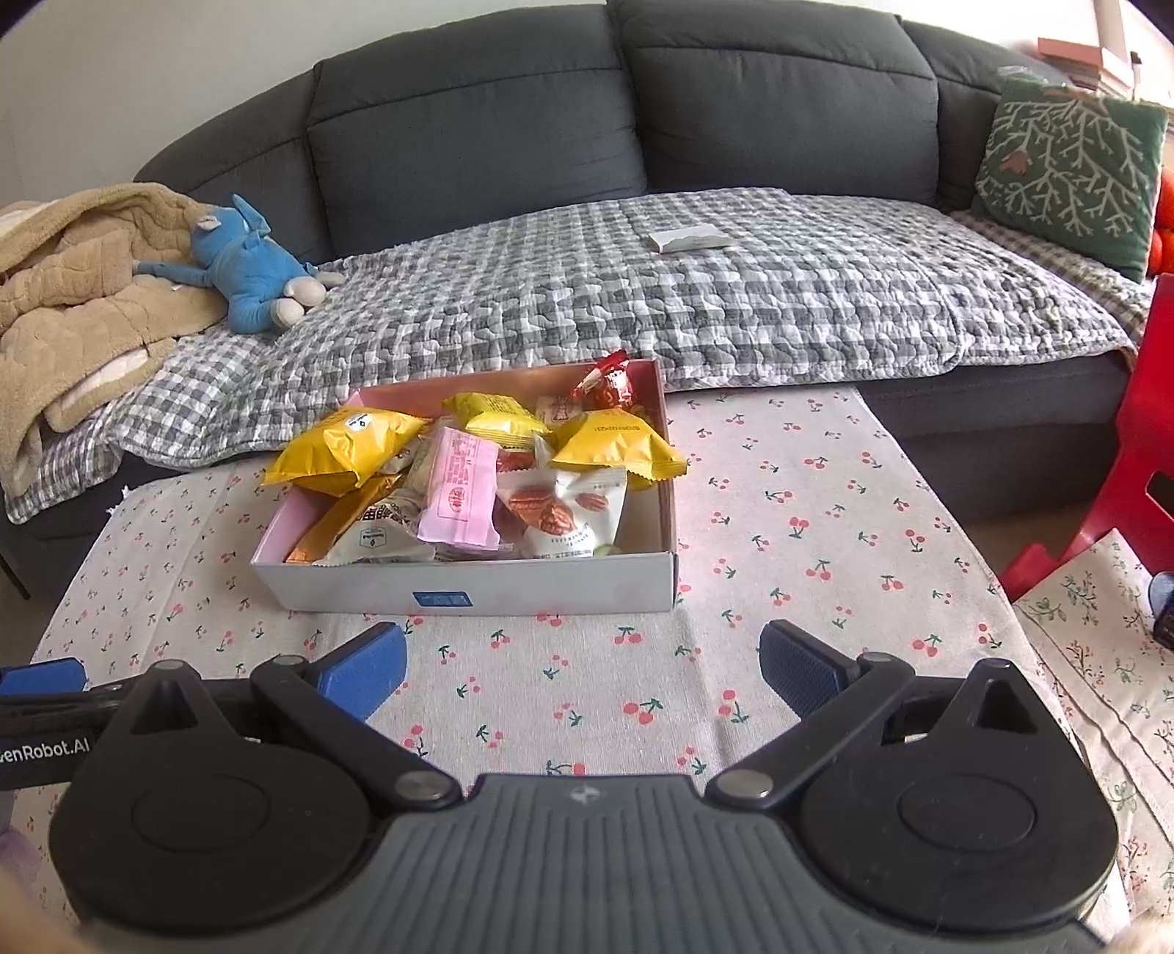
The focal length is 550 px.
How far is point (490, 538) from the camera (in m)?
0.261
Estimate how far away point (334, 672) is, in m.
0.092
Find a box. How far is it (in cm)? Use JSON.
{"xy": [470, 588], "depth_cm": 28.1}
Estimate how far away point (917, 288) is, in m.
0.423
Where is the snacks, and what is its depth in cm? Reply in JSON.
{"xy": [470, 470], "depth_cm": 28.1}
